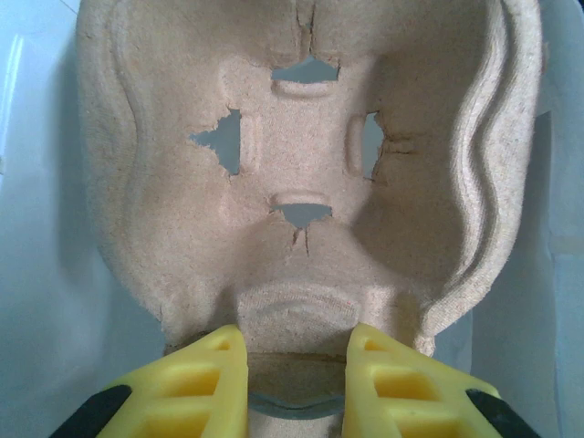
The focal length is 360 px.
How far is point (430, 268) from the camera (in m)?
0.091
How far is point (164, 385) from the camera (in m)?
0.065
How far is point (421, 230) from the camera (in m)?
0.095
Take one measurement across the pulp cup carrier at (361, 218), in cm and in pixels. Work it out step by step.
True size ≈ 10.0 cm
Edges: (94, 218), (520, 218)
Apparent size = 520 − 94 = 426 px
